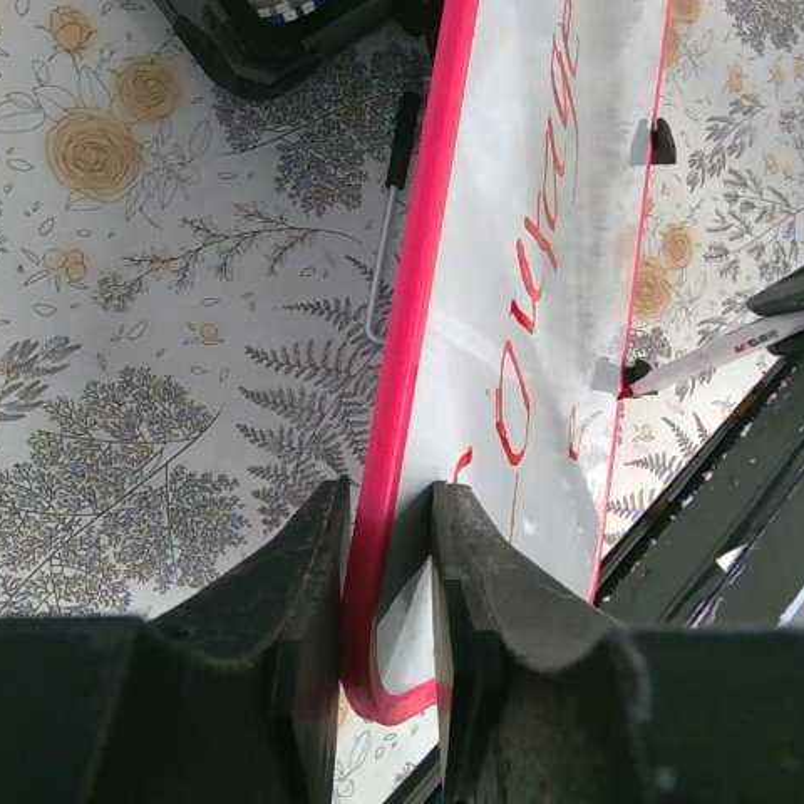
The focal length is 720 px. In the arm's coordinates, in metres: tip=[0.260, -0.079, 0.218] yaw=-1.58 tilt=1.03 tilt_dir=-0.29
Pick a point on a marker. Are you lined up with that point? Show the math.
Marker: at (757, 335)
Spot straight below the gripper: (398, 500)
Gap right in the image ≈ 0.158 m
Gap up in the image ≈ 0.056 m
Image right, in the arm's axes = (cos(yaw), sin(yaw)) = (cos(-1.58), sin(-1.58)) = (-0.009, -1.000)
Image up, in the arm's axes = (-sin(yaw), cos(yaw)) = (1.000, -0.009)
Move = gap right * image right + gap up * image up = 0.158 * (-0.009, -1.000) + 0.056 * (1.000, -0.009) = (0.055, -0.159) m
Target = tip + move = (0.260, -0.079) + (0.055, -0.159) = (0.315, -0.238) m
Length of the move = sqrt(0.055^2 + (-0.159)^2) = 0.168 m
Lined up (within 0.02 m)? 0.168 >= 0.02, so no
